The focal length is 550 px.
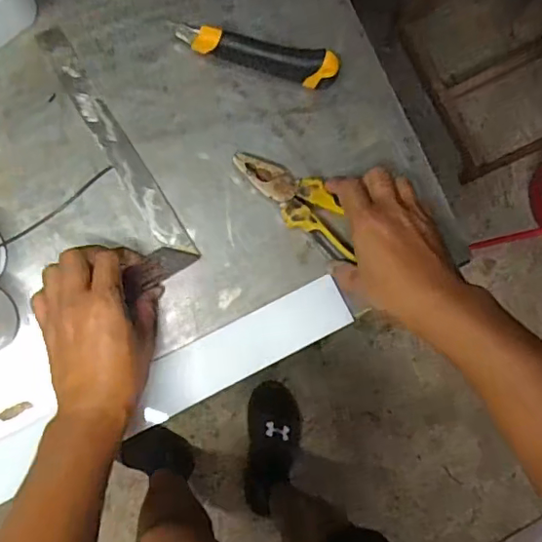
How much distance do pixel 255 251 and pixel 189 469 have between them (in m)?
0.883

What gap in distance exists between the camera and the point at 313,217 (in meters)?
0.506

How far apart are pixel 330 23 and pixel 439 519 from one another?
3.886ft

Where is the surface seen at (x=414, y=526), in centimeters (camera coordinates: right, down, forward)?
(34.4, 61.3, 131.6)

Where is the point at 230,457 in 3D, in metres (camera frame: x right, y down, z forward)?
(-0.094, 0.436, 1.283)

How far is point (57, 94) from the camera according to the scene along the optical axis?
0.509 metres

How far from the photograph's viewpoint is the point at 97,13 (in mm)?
520

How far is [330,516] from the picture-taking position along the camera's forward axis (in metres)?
0.904

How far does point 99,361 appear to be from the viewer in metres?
0.418

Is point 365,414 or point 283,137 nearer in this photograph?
point 283,137

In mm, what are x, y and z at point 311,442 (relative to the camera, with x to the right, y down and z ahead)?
(98, 415, 1332)

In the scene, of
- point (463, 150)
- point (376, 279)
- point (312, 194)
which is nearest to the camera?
point (376, 279)

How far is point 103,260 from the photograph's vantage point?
451mm

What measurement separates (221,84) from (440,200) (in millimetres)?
240

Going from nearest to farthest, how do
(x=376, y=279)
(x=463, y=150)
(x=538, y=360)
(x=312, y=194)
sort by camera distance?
1. (x=538, y=360)
2. (x=376, y=279)
3. (x=312, y=194)
4. (x=463, y=150)

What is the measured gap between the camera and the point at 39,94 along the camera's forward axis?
0.507 metres

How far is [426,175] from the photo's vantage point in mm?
540

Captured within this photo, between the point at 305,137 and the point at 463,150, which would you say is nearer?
the point at 305,137

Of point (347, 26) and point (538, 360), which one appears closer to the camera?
point (538, 360)

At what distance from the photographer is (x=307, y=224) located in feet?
1.670

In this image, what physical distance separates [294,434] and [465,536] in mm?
474

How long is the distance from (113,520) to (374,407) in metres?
0.655

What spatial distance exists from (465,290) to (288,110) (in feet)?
0.815
